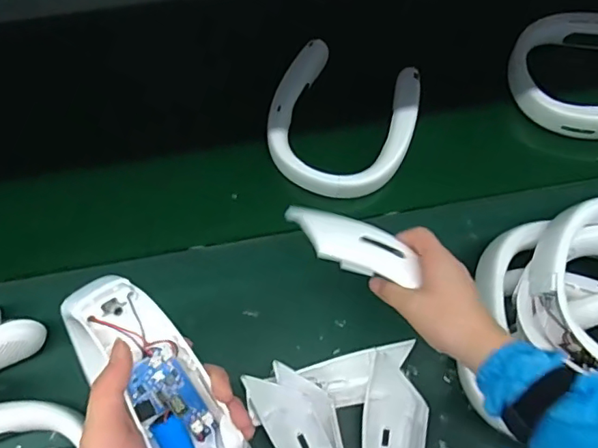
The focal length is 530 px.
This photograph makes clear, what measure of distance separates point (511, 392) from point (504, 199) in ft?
1.193

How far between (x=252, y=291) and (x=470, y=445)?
0.289 meters

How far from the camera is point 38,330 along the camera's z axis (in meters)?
0.573

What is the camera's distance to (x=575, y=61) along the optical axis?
0.821 meters

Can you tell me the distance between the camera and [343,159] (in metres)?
0.662

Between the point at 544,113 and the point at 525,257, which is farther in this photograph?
the point at 544,113

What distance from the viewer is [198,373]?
32.8cm

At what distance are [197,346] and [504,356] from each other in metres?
0.350

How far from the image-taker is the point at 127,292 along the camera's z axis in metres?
0.355

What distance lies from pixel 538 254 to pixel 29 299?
1.833 feet

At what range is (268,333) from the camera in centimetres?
60.8

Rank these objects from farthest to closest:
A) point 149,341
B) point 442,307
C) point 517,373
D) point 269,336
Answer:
point 269,336, point 442,307, point 517,373, point 149,341

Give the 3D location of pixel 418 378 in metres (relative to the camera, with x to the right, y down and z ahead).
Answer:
(0.132, 0.170, 0.584)

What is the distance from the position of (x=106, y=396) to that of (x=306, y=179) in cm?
41.7

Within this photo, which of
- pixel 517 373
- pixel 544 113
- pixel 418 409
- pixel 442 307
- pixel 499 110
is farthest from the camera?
pixel 499 110

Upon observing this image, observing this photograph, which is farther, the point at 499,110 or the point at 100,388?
the point at 499,110

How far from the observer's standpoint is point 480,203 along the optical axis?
0.684m

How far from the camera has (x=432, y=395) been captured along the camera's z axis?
0.578 m

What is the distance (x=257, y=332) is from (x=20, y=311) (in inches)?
10.51

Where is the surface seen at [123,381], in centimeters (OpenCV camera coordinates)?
(-9.7, 8.7, 29.1)

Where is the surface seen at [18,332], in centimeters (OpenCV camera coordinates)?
(-29.7, 11.4, 55.8)

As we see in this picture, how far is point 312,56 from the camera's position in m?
0.706
